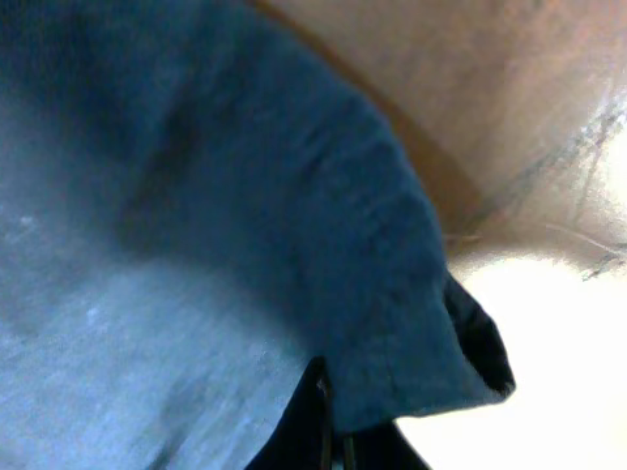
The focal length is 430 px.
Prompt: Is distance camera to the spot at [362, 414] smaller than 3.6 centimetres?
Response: No

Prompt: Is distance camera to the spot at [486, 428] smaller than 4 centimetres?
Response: No

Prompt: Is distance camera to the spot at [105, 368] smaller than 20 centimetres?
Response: Yes

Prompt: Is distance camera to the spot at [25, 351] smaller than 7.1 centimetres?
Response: No

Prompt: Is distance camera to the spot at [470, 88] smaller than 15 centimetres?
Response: Yes

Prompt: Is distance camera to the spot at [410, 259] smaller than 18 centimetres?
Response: Yes

